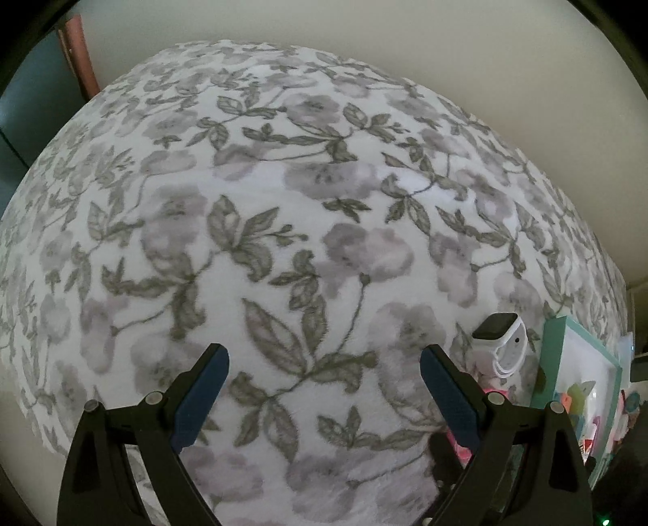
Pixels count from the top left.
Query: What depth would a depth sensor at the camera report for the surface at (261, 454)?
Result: Depth: 128 mm.
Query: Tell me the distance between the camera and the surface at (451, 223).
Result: The surface at (451, 223) sits about 199 mm away.
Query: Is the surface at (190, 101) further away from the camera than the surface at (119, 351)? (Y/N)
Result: Y.
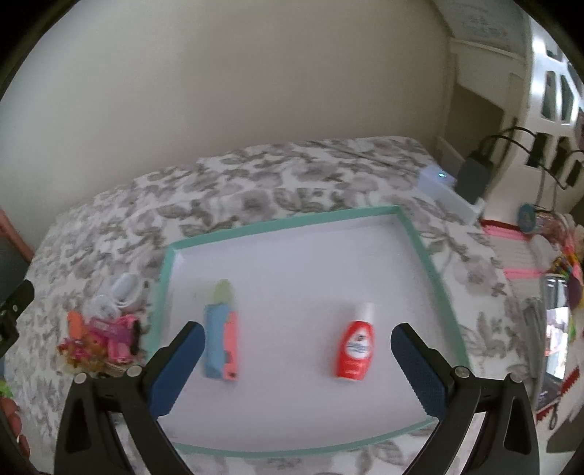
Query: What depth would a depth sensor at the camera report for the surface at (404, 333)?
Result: Depth: 89 mm.
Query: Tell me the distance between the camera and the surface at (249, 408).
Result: The surface at (249, 408) sits about 166 mm away.
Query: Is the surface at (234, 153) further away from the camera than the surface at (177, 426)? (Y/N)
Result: Y.
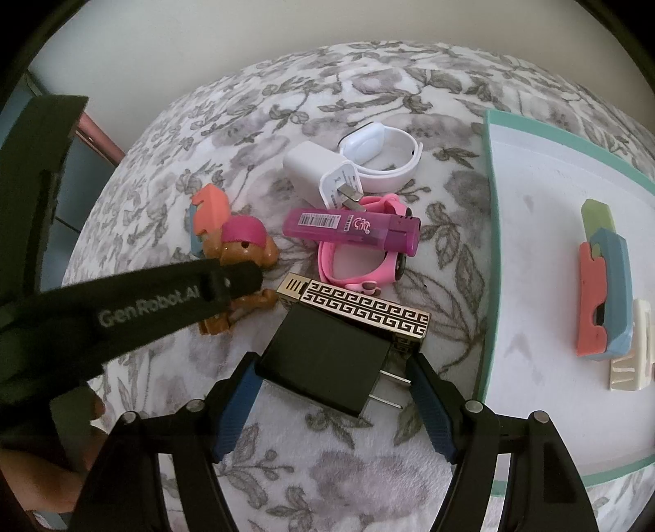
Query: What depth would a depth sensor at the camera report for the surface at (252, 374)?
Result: Depth: 101 mm.
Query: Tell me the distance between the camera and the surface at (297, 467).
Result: The surface at (297, 467) sits about 119 mm away.
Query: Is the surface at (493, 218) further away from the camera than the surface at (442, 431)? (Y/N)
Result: Y.
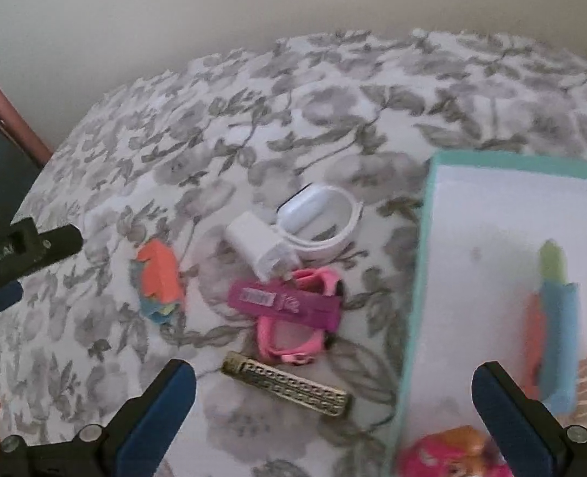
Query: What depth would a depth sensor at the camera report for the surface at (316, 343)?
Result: Depth: 184 mm.
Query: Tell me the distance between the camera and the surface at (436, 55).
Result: The surface at (436, 55) sits about 320 mm away.
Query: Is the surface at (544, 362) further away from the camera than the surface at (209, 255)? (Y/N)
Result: N.
